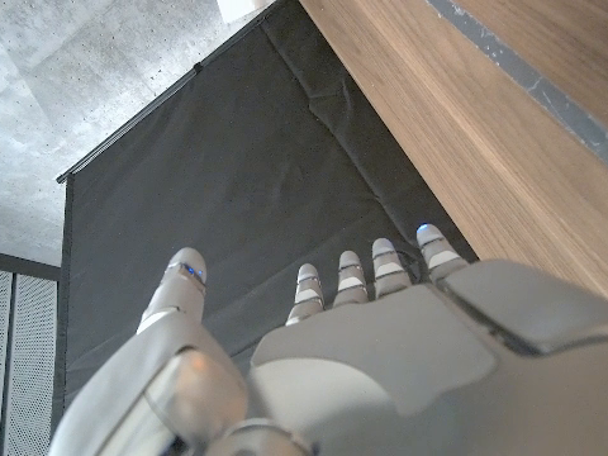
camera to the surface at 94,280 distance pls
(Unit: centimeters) 61.4 cm.
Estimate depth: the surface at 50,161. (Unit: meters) 0.870 m.
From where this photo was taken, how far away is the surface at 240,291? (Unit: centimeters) 48.9 cm.
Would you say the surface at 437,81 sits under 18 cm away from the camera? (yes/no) No.
